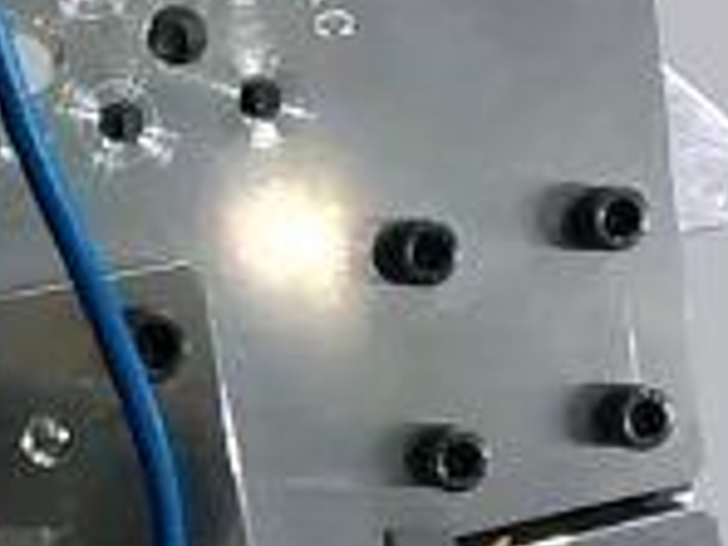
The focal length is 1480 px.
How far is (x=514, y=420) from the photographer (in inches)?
8.75

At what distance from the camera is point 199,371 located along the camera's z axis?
0.199 metres

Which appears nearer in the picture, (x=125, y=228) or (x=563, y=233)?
(x=125, y=228)

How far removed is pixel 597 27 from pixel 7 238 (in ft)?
0.299

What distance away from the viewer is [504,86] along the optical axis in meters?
0.220

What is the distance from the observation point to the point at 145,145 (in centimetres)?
20.2

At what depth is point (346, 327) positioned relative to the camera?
213 mm

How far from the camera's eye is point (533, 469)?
22.4cm

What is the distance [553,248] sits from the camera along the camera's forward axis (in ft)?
0.733

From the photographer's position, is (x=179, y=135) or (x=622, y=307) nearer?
(x=179, y=135)

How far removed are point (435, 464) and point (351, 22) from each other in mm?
64

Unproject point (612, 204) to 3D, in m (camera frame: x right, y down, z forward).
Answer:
(0.036, -0.010, 0.225)

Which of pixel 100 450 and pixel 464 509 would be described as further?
pixel 464 509

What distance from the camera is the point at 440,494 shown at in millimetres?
219

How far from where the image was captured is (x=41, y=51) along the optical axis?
19.7 centimetres

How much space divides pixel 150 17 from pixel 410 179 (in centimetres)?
4.4

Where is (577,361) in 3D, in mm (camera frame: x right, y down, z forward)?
(32, 13, 226)

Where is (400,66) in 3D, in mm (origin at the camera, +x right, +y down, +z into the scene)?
(5, -29, 214)

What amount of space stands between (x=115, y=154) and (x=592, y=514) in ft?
0.304
